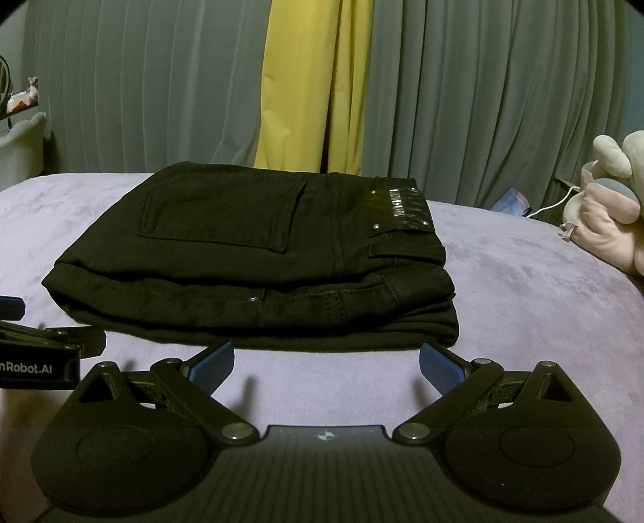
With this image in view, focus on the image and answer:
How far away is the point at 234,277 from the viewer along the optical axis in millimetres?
190

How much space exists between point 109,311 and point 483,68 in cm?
128.2

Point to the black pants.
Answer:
(257, 256)

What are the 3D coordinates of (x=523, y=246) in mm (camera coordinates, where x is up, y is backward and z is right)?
(46, -367, 277)

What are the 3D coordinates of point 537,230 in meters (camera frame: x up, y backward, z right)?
(0.085, -0.437, 0.368)

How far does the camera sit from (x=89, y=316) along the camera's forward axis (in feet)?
0.557

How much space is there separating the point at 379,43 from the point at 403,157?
43.9 cm

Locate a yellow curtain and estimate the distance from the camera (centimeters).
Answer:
[313,80], 81.5 centimeters

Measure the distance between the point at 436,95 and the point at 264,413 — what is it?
1127 millimetres

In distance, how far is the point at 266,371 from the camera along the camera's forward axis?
0.177m

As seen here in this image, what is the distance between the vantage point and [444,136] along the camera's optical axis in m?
1.000

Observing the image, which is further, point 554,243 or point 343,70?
point 343,70

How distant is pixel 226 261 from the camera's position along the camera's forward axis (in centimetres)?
19.5

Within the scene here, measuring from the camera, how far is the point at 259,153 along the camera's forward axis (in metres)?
0.943

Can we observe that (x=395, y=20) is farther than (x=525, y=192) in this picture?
No

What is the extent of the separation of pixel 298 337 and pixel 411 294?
0.077 meters

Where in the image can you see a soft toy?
(612, 208)

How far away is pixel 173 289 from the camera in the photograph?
7.24 inches

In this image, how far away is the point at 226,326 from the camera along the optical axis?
7.02 inches

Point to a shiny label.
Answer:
(398,211)

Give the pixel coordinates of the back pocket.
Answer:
(222, 217)

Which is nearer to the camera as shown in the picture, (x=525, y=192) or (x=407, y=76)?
(x=407, y=76)
